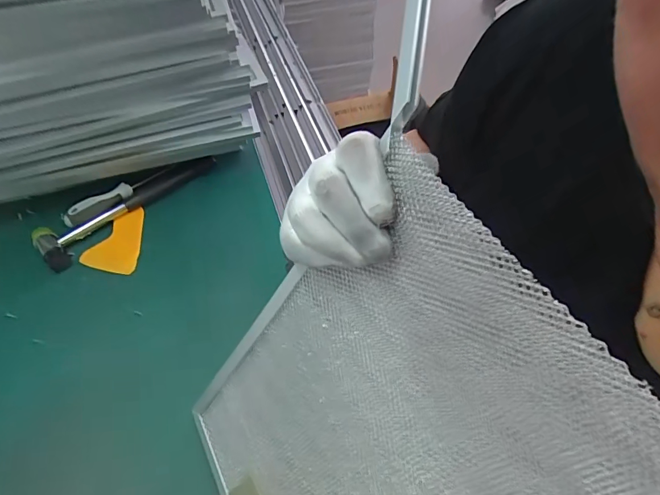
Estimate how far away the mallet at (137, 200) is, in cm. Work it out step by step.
Endpoints: (35, 247), (215, 162)
Physical size: about 26.6 cm
Size in pixels = sqrt((215 - 35)^2 + (247 - 162)^2) = 199 px
Focal length: about 430 px
Depth = focal length * physical size / size in pixels = 430 * 26.6 / 199 = 57.5 cm
